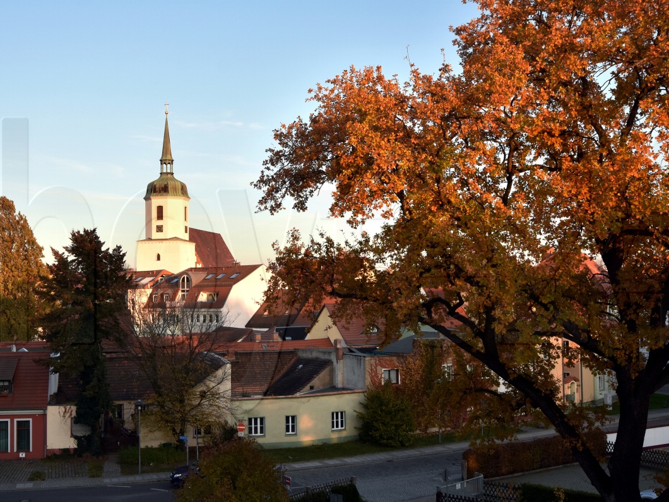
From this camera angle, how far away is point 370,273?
13.5 m

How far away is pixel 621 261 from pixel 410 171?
481cm

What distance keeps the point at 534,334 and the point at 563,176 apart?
2.85m

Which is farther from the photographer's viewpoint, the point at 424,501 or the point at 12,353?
the point at 12,353

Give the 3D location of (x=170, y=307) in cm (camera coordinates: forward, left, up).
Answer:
(3277, 791, -274)

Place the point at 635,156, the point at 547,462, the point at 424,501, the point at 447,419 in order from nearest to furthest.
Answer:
the point at 635,156 → the point at 424,501 → the point at 547,462 → the point at 447,419

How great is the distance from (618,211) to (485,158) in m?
2.29

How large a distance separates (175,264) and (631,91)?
43.3 feet

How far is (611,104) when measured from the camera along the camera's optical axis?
11.8m

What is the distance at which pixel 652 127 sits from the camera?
1130 cm

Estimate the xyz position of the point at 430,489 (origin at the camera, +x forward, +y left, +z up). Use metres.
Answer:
(24.98, -3.56, -8.83)

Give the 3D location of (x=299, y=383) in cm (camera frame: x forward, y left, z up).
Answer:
(3583, 185, -701)

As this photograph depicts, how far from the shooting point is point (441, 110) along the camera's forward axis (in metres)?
11.8

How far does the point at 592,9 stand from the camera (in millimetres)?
12098

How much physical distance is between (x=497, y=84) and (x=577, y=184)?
2091mm

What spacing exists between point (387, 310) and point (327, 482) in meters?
15.0

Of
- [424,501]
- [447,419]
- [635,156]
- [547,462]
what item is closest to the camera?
[635,156]

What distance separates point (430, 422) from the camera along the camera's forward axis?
15.2 metres

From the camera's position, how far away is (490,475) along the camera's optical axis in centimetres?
2566

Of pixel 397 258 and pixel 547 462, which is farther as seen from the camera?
pixel 547 462

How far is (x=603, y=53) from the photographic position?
37.7ft

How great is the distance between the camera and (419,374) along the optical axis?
3551 centimetres

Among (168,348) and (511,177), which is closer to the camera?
(511,177)
